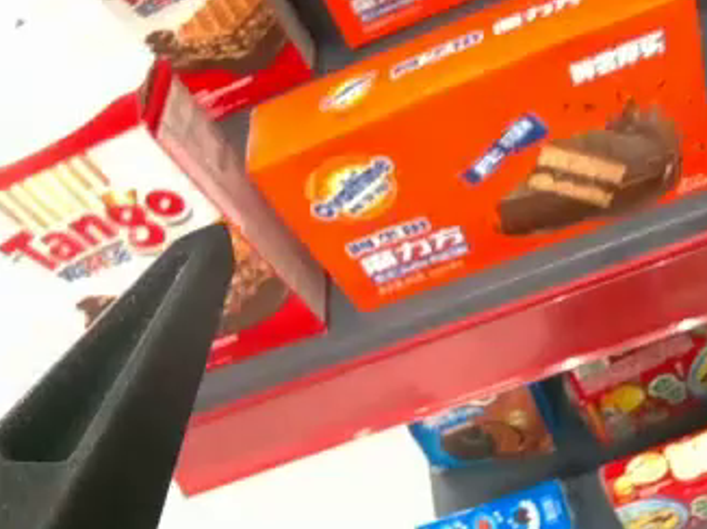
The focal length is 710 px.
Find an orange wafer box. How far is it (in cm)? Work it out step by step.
Pixel: (508, 133)
Edges: (291, 227), (698, 55)
Size in the image = sqrt((698 - 291)^2 + (227 - 55)^2) = 442 px
Actual size: about 18.5 cm
Depth = focal length * actual size / size in the image = 710 * 18.5 / 442 = 29.7 cm
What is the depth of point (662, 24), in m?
0.26
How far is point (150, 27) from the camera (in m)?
0.48
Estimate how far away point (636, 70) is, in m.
0.28
